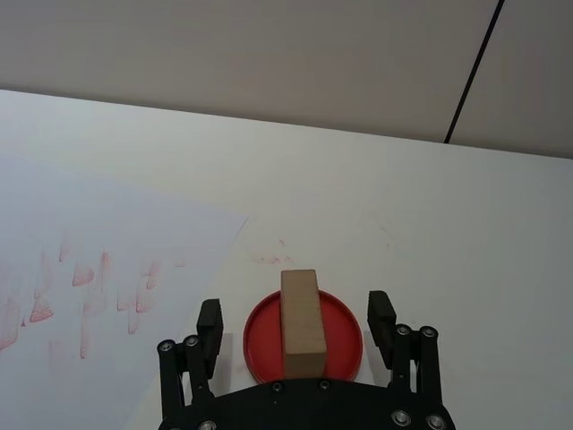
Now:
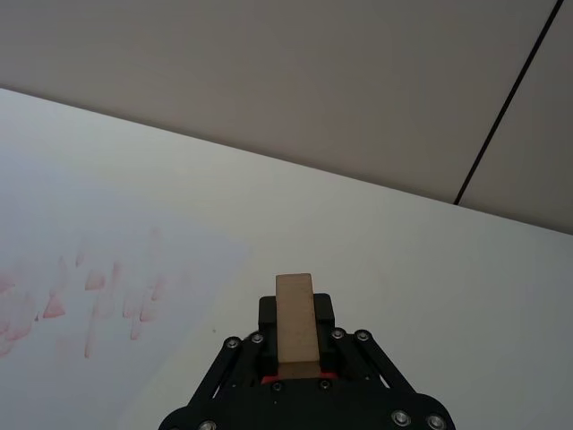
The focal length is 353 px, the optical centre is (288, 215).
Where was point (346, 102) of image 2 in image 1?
[321, 50]
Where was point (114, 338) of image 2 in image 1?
[111, 331]
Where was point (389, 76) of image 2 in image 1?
[364, 14]
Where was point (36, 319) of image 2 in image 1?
[22, 324]
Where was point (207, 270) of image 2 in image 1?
[200, 248]
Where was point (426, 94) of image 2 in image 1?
[405, 29]
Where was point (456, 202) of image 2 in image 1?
[446, 140]
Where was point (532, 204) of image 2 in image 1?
[525, 134]
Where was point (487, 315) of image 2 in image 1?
[495, 251]
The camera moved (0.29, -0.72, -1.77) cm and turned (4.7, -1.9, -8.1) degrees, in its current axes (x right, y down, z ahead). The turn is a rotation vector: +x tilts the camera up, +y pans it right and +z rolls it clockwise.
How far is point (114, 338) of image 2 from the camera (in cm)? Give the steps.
In image 1: (111, 331)
Lens distortion: small
Corrected for the turn = (111, 331) rotated by (-4.7, 1.9, 8.1) degrees = (104, 336)
Shift in x = 104 - 114 = -10 px
Pixels from centre = 104 - 288 = -184 px
Depth = (focal length × move right - pixels from centre × move ahead) / shift = (353 × 0.29 - (-184) × (-1.77)) / (-10) = (102.37 - 325.68) / (-10) = -223.31 / (-10) = 22.3 cm
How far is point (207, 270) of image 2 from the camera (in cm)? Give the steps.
In image 1: (200, 248)
Lens distortion: small
Corrected for the turn = (200, 248) rotated by (-4.7, 1.9, 8.1) degrees = (206, 265)
Shift in y = 265 - 270 = -5 px, too small to triangulate
Estimated depth ≈ 28.5 cm
